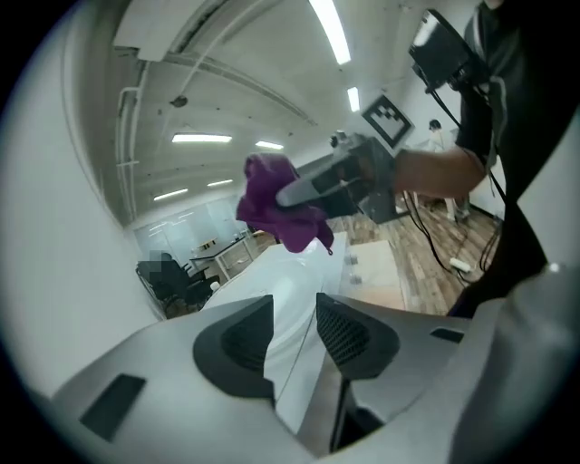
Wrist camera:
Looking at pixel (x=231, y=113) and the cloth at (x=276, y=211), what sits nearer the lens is the cloth at (x=276, y=211).
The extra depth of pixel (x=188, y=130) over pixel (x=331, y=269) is 6.7 feet.
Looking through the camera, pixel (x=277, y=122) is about 12.0 feet away.
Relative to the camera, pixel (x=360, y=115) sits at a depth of 0.3 feet.
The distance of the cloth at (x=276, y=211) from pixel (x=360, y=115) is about 0.5 feet.
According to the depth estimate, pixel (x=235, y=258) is 13.2 feet from the camera.
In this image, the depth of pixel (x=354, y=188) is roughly 0.5 feet.
